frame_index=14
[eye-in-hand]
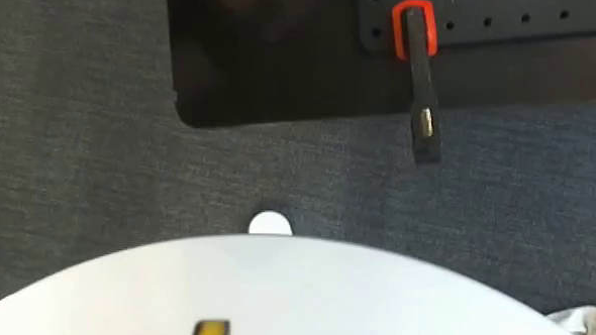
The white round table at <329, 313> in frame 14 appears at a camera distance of 63.6cm.
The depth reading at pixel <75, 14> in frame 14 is 145.5cm.
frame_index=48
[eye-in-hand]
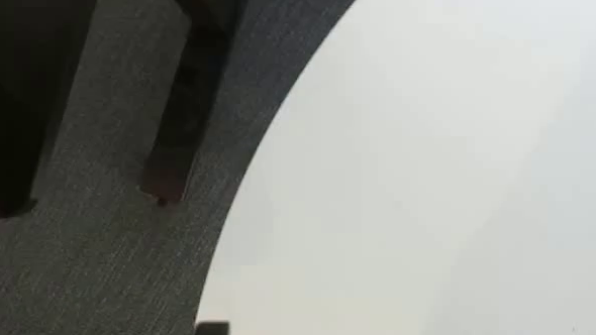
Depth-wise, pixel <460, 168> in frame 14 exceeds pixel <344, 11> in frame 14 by 76.6cm.
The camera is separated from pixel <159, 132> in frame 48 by 112.5cm.
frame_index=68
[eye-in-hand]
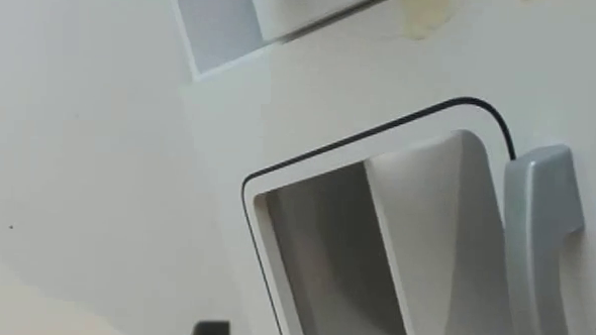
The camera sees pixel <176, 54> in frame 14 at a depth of 57.8cm.
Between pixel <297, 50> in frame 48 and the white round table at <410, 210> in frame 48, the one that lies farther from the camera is pixel <297, 50> in frame 48.
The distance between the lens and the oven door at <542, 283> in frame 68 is 22.8cm.
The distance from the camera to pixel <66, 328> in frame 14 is 70.0cm.
